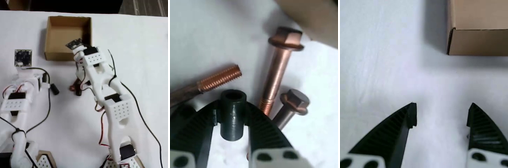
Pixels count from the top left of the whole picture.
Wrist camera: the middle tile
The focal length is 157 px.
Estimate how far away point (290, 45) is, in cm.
8.9
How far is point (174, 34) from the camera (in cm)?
9.6
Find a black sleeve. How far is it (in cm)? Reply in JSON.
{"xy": [232, 122], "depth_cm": 11.3}
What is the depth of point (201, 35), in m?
0.097
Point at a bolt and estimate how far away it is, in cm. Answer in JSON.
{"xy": [189, 91], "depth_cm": 10.5}
